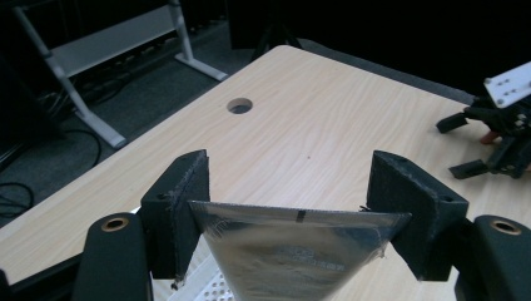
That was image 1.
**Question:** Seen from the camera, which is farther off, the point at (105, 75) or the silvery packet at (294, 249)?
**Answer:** the point at (105, 75)

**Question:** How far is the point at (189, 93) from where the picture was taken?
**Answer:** 1683 mm

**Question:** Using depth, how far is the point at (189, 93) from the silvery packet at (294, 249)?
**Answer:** 1720 mm

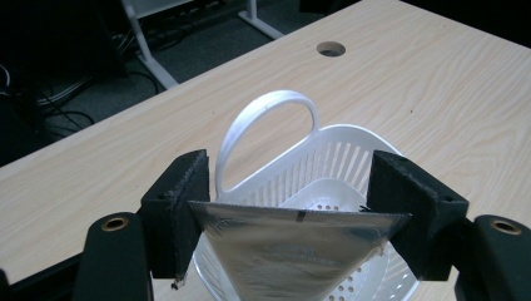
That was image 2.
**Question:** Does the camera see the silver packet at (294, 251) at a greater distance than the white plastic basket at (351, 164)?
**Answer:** no

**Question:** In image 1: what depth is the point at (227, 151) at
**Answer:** 446 mm

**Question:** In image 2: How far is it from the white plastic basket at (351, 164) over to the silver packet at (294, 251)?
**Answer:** 179 mm

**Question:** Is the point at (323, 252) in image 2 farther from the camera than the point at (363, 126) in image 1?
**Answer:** no

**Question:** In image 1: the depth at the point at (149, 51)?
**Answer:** 2064 mm

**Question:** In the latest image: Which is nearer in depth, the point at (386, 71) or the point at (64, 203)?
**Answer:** the point at (64, 203)

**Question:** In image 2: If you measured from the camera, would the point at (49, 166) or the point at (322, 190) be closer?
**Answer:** the point at (322, 190)

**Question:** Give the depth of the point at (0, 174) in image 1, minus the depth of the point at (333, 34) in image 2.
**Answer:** 789 mm

